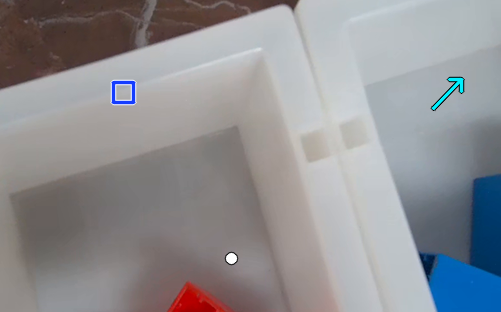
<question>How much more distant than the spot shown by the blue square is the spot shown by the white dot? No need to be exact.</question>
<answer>7 cm</answer>
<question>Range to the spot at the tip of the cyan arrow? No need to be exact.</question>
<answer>20 cm</answer>
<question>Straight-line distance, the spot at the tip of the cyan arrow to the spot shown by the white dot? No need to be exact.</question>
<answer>12 cm</answer>
